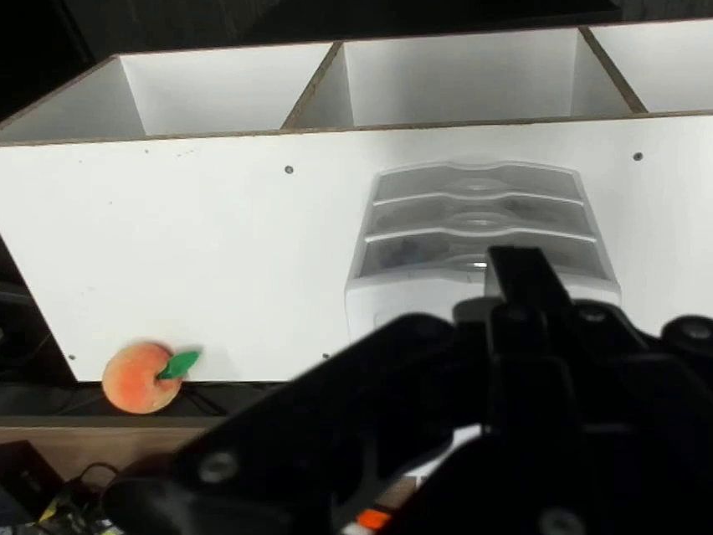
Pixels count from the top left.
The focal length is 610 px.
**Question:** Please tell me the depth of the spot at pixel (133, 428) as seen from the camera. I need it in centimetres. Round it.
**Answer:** I'd estimate 92 cm.

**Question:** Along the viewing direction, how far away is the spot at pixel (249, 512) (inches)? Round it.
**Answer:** I'd say 3 in.

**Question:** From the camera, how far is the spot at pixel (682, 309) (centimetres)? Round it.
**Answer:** It's about 58 cm away.

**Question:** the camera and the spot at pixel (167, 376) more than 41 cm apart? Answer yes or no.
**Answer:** yes

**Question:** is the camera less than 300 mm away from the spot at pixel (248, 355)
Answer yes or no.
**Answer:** no

